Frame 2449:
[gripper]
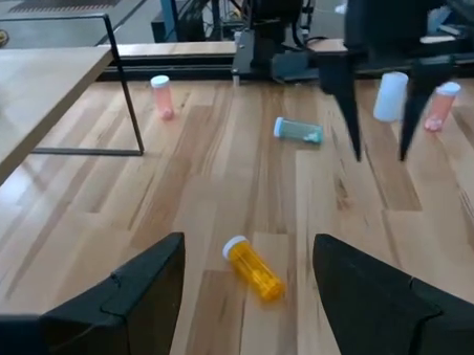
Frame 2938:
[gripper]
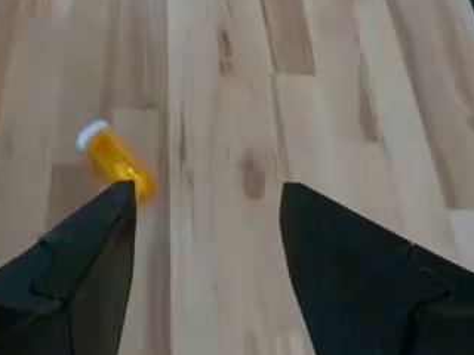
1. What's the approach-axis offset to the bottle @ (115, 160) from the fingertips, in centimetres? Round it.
~22 centimetres
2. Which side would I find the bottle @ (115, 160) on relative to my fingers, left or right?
left
